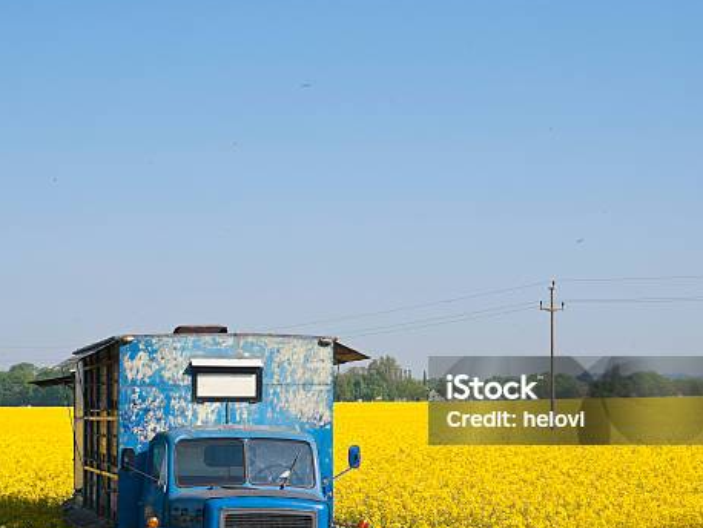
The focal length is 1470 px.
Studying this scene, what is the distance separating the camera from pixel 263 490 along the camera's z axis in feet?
51.6

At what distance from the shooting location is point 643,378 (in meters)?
66.0

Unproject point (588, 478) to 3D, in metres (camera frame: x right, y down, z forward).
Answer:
(5.76, 5.20, 35.65)

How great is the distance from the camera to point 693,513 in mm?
27881

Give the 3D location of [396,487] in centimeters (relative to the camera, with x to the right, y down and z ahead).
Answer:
(95, 467, 3068)

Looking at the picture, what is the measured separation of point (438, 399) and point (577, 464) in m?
15.4

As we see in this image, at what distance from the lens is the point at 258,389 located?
18272 millimetres

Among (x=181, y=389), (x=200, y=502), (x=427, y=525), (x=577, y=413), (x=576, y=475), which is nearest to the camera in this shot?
(x=200, y=502)

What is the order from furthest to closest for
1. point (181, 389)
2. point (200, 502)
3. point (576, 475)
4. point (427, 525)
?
point (576, 475) > point (427, 525) > point (181, 389) > point (200, 502)

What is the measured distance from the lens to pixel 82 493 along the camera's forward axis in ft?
72.0

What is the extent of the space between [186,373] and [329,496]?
252cm

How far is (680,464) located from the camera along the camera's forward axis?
40.9m

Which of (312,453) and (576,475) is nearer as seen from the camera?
(312,453)

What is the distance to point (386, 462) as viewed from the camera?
132 feet

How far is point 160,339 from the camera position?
60.0 ft

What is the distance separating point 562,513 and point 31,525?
992 centimetres

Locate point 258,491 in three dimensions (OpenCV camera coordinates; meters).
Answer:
(-0.99, 2.43, 15.64)

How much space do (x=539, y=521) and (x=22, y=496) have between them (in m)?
10.1

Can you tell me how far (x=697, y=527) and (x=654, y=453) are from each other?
65.8ft

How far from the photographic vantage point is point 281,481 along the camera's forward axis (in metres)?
15.9

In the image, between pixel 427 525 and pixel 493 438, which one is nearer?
pixel 427 525

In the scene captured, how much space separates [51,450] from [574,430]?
70.0ft

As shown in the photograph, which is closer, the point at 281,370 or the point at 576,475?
the point at 281,370
